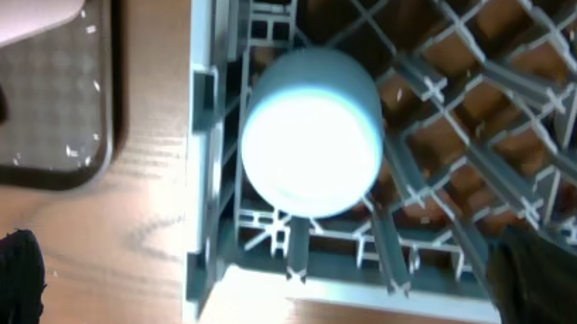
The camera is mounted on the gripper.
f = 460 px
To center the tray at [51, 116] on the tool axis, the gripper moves 15.2 centimeters to the left and 7.9 centimeters down.
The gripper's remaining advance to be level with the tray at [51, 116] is 22.6 centimeters.
